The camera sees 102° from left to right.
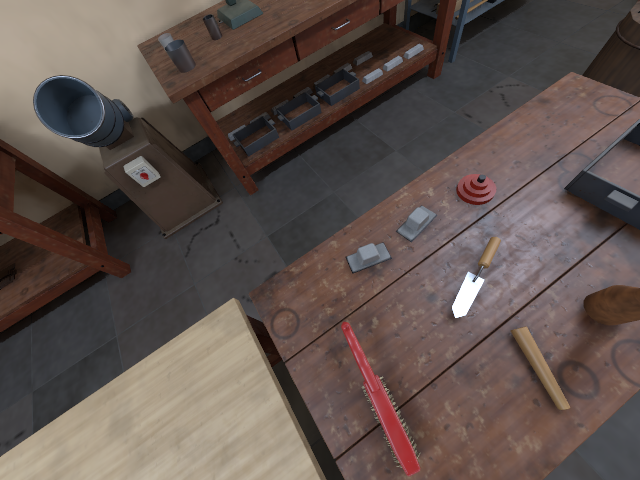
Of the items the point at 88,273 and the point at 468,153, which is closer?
the point at 468,153

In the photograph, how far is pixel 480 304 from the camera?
60.8 centimetres

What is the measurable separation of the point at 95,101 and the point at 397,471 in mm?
1988

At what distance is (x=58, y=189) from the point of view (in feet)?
5.812

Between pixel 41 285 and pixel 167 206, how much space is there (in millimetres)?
874

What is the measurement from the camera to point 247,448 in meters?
0.565

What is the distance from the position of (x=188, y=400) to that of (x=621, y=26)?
8.790 ft

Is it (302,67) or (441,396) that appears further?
(302,67)

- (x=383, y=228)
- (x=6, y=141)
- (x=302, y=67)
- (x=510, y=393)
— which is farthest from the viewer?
(x=302, y=67)

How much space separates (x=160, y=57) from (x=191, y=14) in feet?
1.504

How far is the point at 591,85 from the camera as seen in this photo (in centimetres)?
84.2

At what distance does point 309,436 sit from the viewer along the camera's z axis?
1215mm

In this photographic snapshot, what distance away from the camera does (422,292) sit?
0.645 metres

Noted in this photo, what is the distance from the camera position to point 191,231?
192.3 centimetres

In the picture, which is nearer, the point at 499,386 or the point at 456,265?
the point at 499,386

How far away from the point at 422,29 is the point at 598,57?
1.530 m

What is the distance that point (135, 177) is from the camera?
1534 mm

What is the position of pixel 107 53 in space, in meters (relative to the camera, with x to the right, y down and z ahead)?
(-1.261, -1.107, 1.537)

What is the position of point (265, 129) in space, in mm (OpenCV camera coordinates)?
(-401, -814, 1908)

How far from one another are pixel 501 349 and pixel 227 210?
1.825 m

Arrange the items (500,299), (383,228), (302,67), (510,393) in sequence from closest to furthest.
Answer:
(510,393) < (500,299) < (383,228) < (302,67)

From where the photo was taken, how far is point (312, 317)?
2.191 ft

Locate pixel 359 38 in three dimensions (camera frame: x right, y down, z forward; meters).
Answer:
(0.340, -1.736, 2.231)
